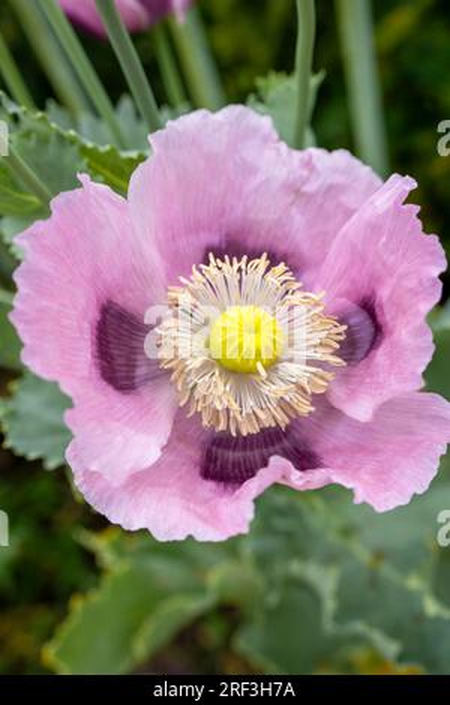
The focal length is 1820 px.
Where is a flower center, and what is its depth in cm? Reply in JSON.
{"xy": [248, 345], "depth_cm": 42.5}
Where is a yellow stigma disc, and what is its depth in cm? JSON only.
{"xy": [246, 339], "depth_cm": 42.6}
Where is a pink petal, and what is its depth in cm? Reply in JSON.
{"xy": [72, 317], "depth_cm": 40.1}
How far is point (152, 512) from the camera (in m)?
0.39
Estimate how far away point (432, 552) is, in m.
0.60
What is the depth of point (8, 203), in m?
0.43
